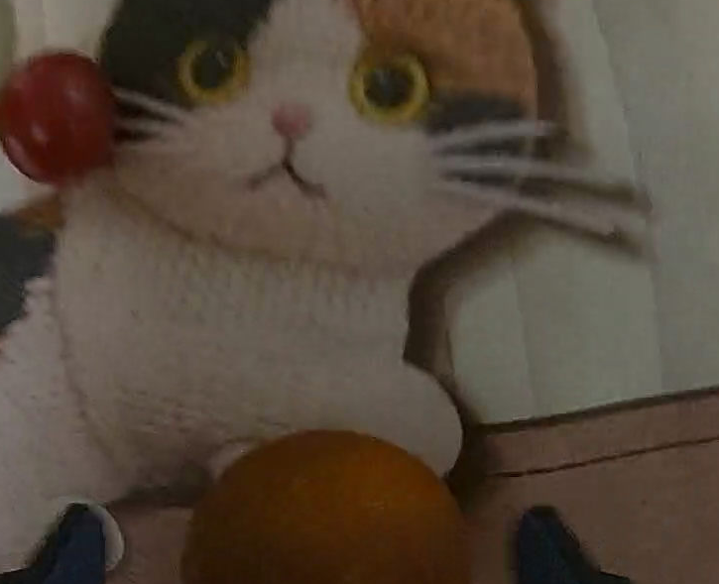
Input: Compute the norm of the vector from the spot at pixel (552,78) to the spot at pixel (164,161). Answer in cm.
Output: 8.5 centimetres
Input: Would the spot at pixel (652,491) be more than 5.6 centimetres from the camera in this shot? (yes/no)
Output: Yes
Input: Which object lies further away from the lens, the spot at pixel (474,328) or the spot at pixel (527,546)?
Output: The spot at pixel (474,328)
